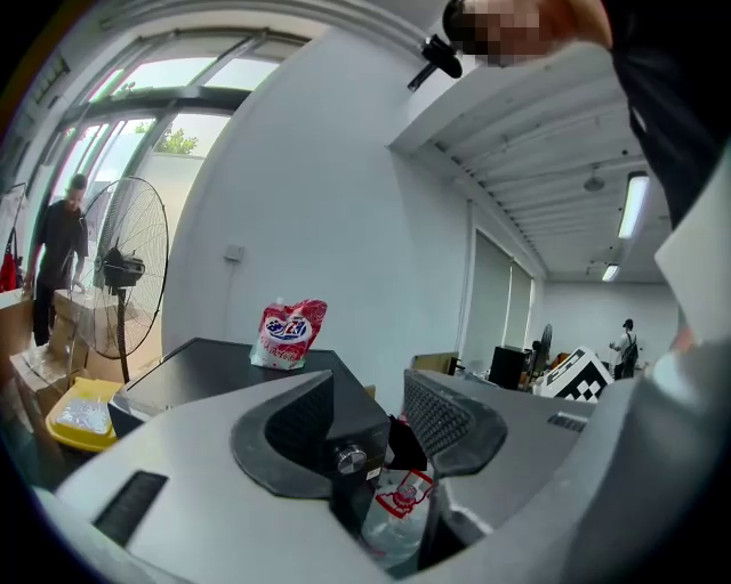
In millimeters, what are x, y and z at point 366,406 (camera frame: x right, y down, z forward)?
(-7, 285, 377)

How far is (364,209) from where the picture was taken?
113.0 cm

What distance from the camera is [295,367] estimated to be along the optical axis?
1.665 feet

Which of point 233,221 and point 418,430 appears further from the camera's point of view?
point 233,221

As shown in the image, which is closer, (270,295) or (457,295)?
(270,295)

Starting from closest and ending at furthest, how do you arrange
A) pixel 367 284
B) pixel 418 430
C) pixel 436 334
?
pixel 418 430
pixel 367 284
pixel 436 334

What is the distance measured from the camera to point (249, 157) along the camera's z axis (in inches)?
30.00

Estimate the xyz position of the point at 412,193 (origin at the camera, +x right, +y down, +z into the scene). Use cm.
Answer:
(37.8, -84.5, 133.8)

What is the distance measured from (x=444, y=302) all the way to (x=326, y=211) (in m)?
1.291

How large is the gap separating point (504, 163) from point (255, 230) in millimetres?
2313

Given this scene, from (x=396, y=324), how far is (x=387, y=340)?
0.140 meters

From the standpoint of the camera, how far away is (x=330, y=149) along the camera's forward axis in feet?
3.246

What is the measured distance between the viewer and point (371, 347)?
1.181 metres

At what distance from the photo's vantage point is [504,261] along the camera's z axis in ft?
8.731

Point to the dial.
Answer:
[350,459]

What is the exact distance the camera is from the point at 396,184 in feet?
4.117

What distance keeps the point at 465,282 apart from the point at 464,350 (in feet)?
3.142

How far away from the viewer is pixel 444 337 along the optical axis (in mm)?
1579
